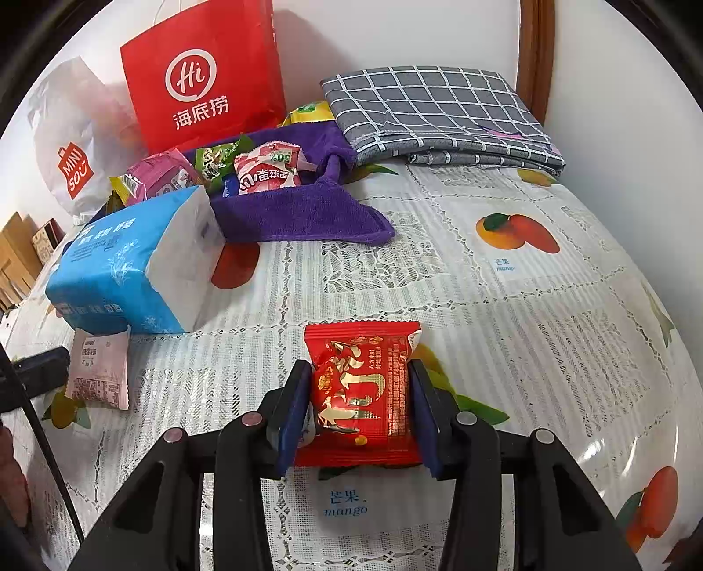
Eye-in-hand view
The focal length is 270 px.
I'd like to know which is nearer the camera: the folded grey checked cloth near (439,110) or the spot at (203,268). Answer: The spot at (203,268).
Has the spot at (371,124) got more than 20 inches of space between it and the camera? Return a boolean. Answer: False
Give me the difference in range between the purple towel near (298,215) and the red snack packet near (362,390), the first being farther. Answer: Approximately 3.3 inches.
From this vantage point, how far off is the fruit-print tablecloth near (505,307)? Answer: Approximately 5.7 inches.
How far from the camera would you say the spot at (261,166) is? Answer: Approximately 7.8 inches.
